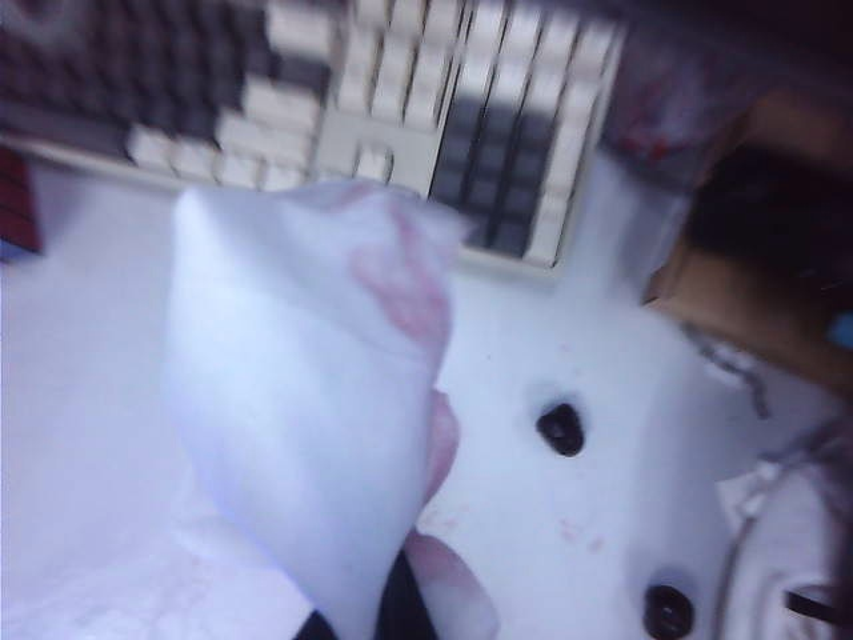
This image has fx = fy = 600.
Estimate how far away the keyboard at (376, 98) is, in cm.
32.0
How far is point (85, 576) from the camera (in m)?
0.34
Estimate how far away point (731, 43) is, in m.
0.19
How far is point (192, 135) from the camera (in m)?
0.33
